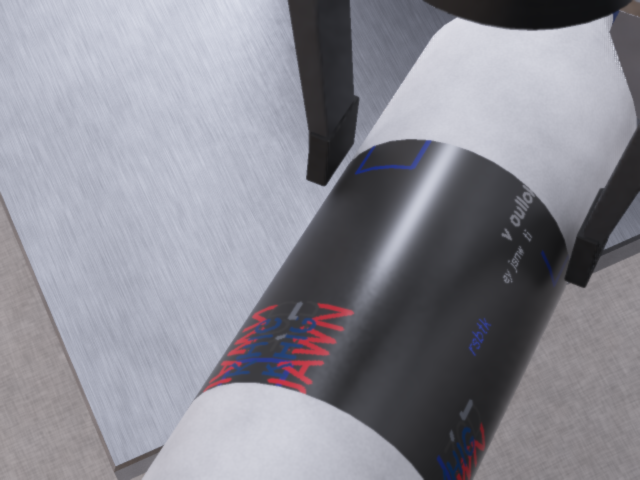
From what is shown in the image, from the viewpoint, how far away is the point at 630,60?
803mm

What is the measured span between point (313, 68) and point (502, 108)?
70mm

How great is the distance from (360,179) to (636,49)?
1.042 ft

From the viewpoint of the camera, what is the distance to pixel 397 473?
443 mm

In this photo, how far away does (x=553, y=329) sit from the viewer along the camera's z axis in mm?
1456

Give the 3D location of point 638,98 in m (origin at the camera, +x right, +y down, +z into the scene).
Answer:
(0.169, -0.075, 0.827)

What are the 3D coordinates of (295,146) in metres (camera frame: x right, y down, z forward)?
(-0.013, -0.050, 0.837)

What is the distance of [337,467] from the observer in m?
0.434

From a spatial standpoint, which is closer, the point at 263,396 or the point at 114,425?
the point at 263,396

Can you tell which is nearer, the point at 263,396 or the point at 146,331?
the point at 263,396

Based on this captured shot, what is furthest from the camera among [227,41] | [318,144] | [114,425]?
[227,41]

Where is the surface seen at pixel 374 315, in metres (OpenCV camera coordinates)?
(0.016, 0.023, 0.468)

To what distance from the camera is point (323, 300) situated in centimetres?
47.4

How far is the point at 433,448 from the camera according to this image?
1.494 feet

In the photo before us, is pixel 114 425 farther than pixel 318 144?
Yes

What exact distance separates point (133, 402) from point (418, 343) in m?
0.346

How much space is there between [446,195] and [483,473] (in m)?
0.937

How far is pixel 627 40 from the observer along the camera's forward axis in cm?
79.0

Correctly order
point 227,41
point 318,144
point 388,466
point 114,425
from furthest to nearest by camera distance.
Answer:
point 227,41, point 114,425, point 318,144, point 388,466

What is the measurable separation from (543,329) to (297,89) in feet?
1.170

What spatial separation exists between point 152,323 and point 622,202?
0.366m

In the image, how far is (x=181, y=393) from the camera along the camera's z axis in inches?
30.97

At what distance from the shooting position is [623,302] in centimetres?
146.6
